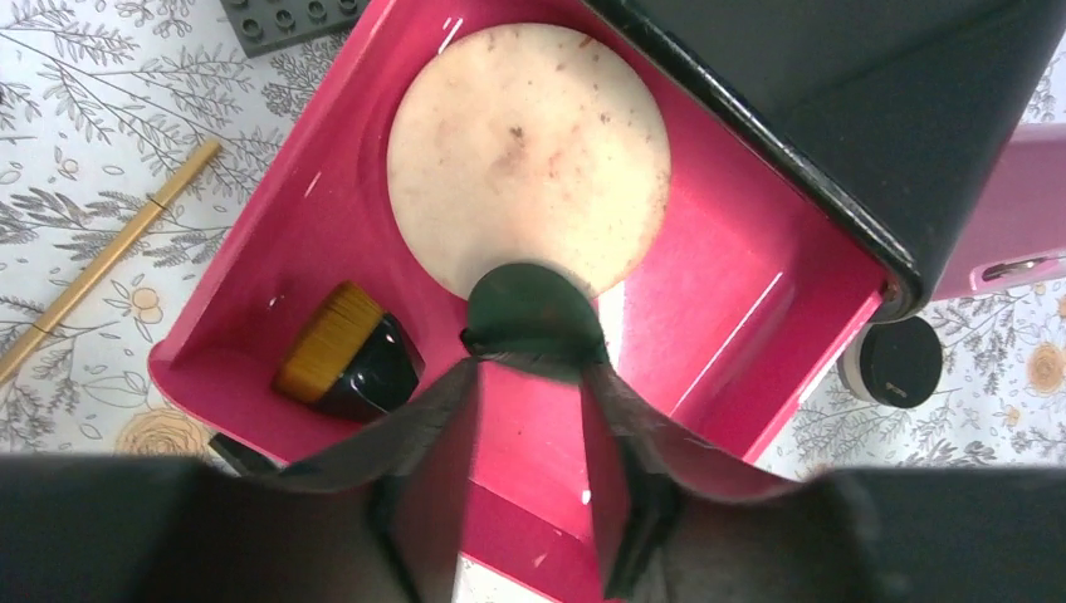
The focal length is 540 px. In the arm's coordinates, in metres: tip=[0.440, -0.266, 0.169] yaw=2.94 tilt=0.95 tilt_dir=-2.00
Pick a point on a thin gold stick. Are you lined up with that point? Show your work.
Thin gold stick: at (28, 342)
Spot straight below the gripper: (526, 375)
Offset right in the picture ≈ -0.186 m
Offset up in the picture ≈ 0.006 m
Picture right, in the arm's axes = (cos(yaw), sin(yaw)) = (cos(2.94), sin(2.94)) = (-0.980, 0.200)
Picture up, in the arm's axes = (-sin(yaw), cos(yaw)) = (-0.200, -0.980)
Move = offset right * picture right + offset up * picture up = -0.186 * (-0.980, 0.200) + 0.006 * (-0.200, -0.980) = (0.181, -0.043) m
Target = tip + move = (0.440, -0.266) + (0.181, -0.043) = (0.621, -0.309) m
Length of the move = sqrt(0.181^2 + (-0.043)^2) = 0.186 m
Lined up (within 0.02 m)? 0.186 >= 0.02, so no
